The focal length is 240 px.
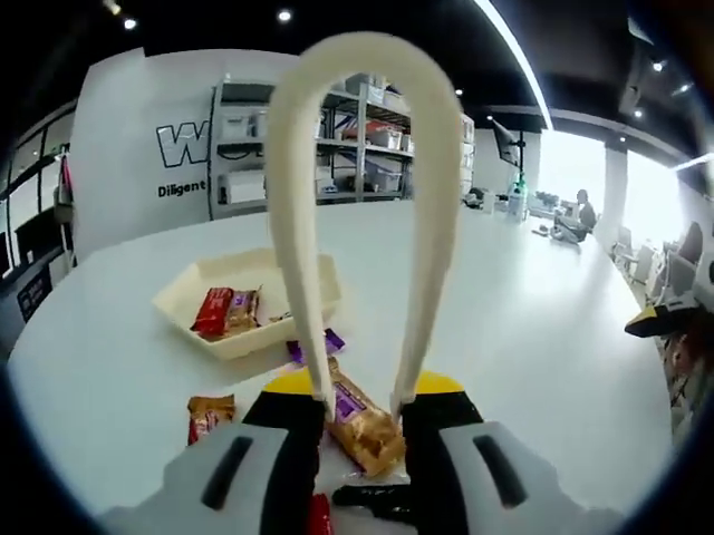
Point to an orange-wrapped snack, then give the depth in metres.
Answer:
[205, 415], 0.094 metres

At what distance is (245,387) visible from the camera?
0.451 feet

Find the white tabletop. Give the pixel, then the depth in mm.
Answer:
[536,334], 192 mm

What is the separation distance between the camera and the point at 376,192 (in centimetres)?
259.0

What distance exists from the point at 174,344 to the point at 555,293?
1.614ft

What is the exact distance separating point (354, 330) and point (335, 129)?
305.8 centimetres

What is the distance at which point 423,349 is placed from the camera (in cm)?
6.2

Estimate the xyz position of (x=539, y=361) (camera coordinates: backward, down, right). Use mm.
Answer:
(-156, 85, 161)

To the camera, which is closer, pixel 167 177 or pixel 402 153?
pixel 167 177

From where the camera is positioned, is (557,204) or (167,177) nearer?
(167,177)

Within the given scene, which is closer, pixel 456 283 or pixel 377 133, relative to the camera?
pixel 456 283

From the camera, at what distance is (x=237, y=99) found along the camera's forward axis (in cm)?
161.9

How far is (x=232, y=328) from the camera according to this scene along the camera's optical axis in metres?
0.172

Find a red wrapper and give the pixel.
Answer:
(319, 516)

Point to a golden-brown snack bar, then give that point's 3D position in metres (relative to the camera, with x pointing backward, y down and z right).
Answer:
(363, 421), at (-0.099, 0.076, 0.001)

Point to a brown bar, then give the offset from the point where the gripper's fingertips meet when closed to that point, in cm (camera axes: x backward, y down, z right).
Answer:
(243, 307), offset (-6.7, -1.5, -10.3)

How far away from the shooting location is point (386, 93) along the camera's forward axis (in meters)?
2.273

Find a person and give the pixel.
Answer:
(582, 212)

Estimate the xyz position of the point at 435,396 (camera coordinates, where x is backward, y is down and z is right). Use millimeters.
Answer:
(-78, 49, 28)

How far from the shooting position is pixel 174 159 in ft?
5.149

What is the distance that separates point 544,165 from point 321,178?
15.145 ft

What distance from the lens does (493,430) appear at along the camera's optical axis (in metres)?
0.049

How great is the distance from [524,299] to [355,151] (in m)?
2.876
